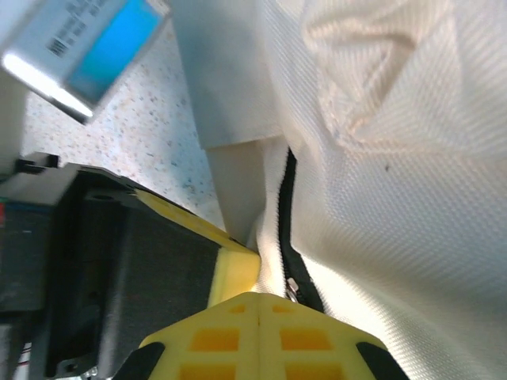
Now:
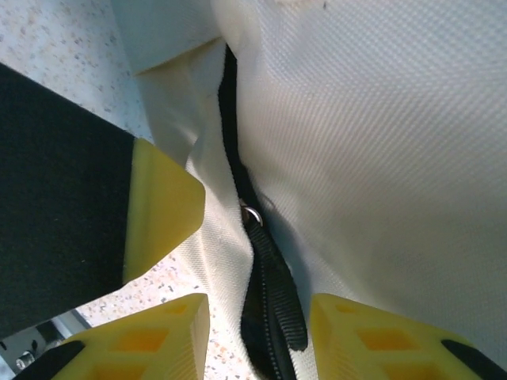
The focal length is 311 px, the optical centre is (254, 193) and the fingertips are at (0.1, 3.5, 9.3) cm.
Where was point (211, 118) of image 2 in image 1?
[270, 202]
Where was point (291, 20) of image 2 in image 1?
[353, 166]
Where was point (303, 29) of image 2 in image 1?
[364, 180]
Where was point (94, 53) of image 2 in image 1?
[166, 112]
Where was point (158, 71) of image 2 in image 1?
[225, 149]
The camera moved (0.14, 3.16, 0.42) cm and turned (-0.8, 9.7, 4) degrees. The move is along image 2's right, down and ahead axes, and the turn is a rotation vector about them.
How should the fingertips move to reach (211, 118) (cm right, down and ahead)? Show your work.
Match in image 1: (270, 202)
Lens distortion: small
Without the rotation = (270, 202) rotated by (0.8, -9.7, -4) degrees = (218, 198)
Parallax in y = 198 − 118 = 80 px
Pixels from centre = 198 − 193 = 5 px
Depth = (focal length × move down − pixels from centre × move ahead) ÷ parallax = (311 × 3.16 − 5 × 0.42) ÷ 80 = (982.76 − 2.1) ÷ 80 = 980.66 ÷ 80 = 12.3 cm
Right of the camera = (x − centre x) × depth ÷ focal length = (211 − 254) × 12.3 ÷ 311 = -1.7 cm
Down from the camera = (y − centre y) × depth ÷ focal length = (118 − 193) × 12.3 ÷ 311 = -3.0 cm
Offset = (right, down, depth) − fingertips = (-1.7, -3.0, 12.3) − (0.1, 3.5, 9.3) = (-1.8, -6.5, 3.0) cm
Between the fingers? no
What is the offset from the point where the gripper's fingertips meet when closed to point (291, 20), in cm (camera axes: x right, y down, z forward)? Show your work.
Match in image 1: (353, 166)
Lens distortion: small
Without the rotation = (353, 166) rotated by (0.8, -9.7, -4) degrees = (295, 158)
Parallax in y = 158 − 20 = 138 px
Pixels from centre = 158 − 193 = -35 px
Depth = (focal length × move down − pixels from centre × move ahead) ÷ parallax = (311 × 3.16 − (-35) × 0.42) ÷ 138 = (982.76 − (-14.7)) ÷ 138 = 997.46 ÷ 138 = 7.2 cm
Right of the camera = (x − centre x) × depth ÷ focal length = (291 − 254) × 7.2 ÷ 311 = 0.9 cm
Down from the camera = (y − centre y) × depth ÷ focal length = (20 − 193) × 7.2 ÷ 311 = -4.0 cm
Offset = (right, down, depth) − fingertips = (0.9, -4.0, 7.2) − (0.1, 3.5, 9.3) = (0.8, -7.5, -2.1) cm
Between the fingers? no
